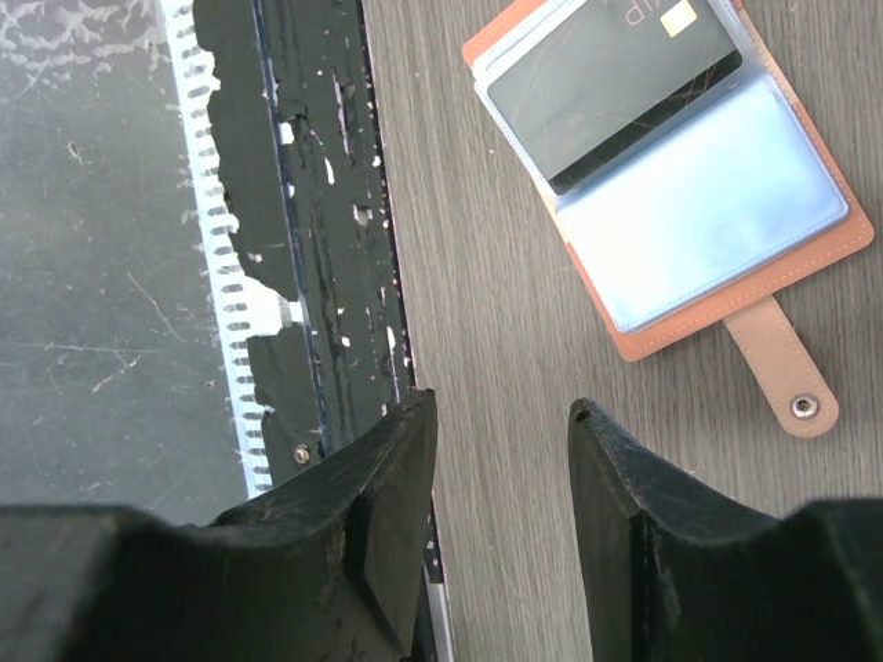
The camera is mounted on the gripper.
How far do the fingertips need to slide left or right to match up with the black credit card @ [633, 54]? (Unit: cm) Round it. Tell me briefly. Answer: For the black credit card @ [633, 54]: 5 cm to the right.
Tell me how much farther the gripper must advance to line up with the black credit card @ [633, 54]. (Unit: cm) Round it. Answer in a sentence. Answer: I'd say 14 cm.
